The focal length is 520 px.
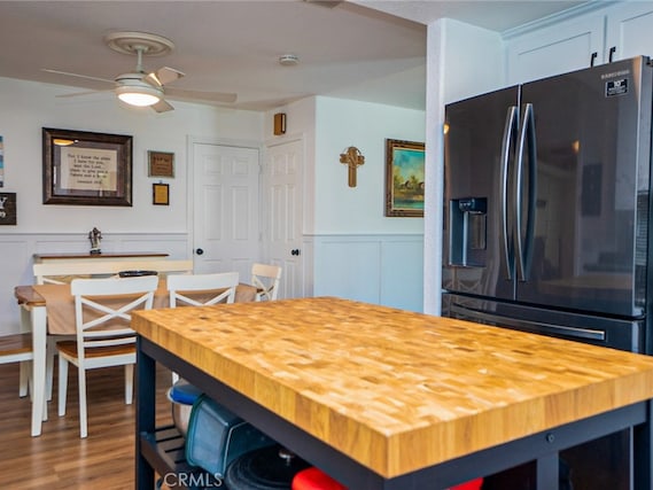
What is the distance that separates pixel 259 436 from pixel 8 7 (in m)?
2.90

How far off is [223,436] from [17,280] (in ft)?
12.9

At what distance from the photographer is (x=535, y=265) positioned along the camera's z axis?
2128mm

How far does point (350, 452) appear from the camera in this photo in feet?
2.04

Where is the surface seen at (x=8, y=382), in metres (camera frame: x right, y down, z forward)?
(-2.19, 0.95, 3.52)

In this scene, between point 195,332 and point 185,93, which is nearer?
point 195,332

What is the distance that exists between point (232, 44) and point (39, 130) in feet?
6.76

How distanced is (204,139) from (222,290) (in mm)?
2473

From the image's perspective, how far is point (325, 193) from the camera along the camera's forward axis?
16.2 feet

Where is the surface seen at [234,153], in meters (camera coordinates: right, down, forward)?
(-0.96, -0.96, 5.39)

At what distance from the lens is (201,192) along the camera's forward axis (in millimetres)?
5189

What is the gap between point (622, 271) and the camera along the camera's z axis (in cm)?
186

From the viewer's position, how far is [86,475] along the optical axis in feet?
7.33

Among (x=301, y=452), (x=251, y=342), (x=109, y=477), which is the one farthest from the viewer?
(x=109, y=477)

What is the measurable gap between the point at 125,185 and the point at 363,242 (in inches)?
91.4

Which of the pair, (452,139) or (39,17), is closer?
(452,139)

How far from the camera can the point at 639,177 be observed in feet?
6.03

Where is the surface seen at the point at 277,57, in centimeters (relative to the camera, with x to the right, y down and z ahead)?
(-36, -136, 376)

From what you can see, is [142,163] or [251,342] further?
[142,163]

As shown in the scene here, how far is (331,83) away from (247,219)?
1.76 metres

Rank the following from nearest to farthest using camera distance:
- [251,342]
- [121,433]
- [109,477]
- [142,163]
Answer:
1. [251,342]
2. [109,477]
3. [121,433]
4. [142,163]

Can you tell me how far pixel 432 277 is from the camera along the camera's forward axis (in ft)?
9.32

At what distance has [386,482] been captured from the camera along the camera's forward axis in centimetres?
60
